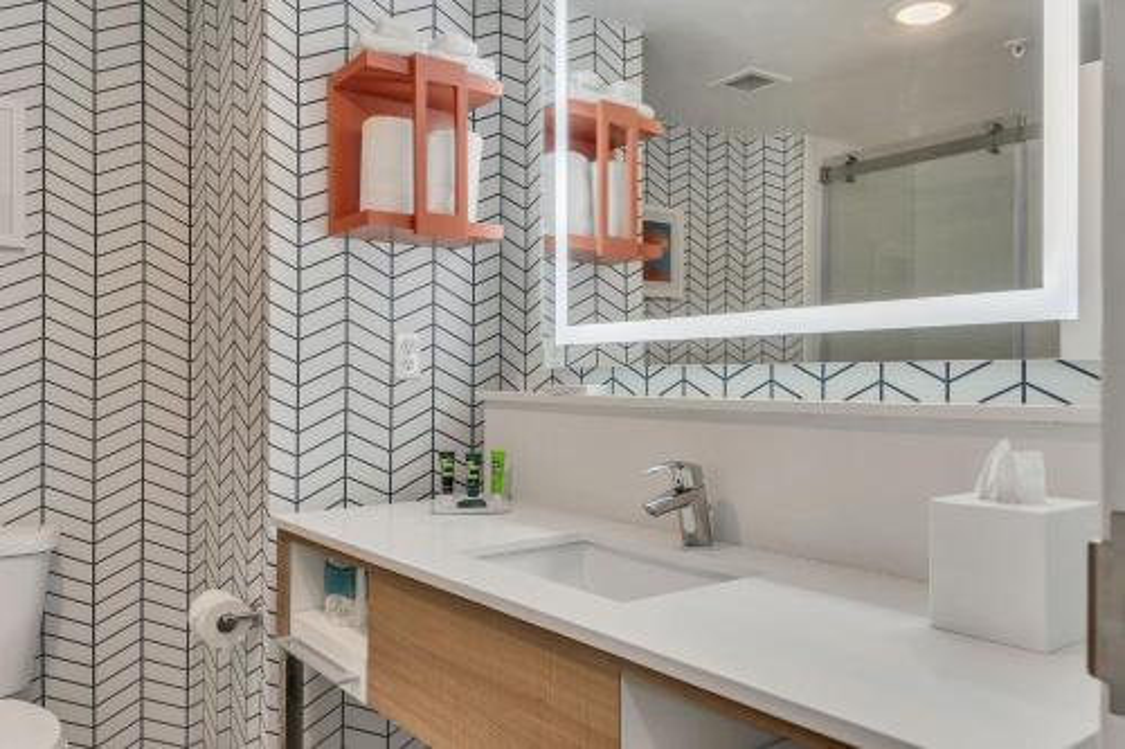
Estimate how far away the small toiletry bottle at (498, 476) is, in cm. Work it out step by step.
Edges: (498, 448), (498, 497)
True span ~ 10.9 cm
Span in pixels = 497 - 448 = 49 px
Focal length ~ 870 px
Depth = focal length * true span / span in pixels = 870 * 10.9 / 49 = 193.5 cm
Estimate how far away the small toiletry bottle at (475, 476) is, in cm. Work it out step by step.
Edges: (474, 449), (474, 497)
True span ~ 10.6 cm
Span in pixels = 497 - 449 = 48 px
Depth = focal length * true span / span in pixels = 870 * 10.6 / 48 = 192.1 cm
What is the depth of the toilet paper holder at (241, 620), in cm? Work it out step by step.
Edges: (216, 625), (262, 615)
True span ~ 10.3 cm
Span in pixels = sqrt((262 - 216)**2 + (625 - 615)**2) = 47 px
Depth = focal length * true span / span in pixels = 870 * 10.3 / 47 = 190.7 cm
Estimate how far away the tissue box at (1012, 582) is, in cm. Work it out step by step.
Edges: (927, 573), (1087, 573)
True span ~ 16.9 cm
Span in pixels = 1087 - 927 = 160 px
Depth = focal length * true span / span in pixels = 870 * 16.9 / 160 = 91.9 cm
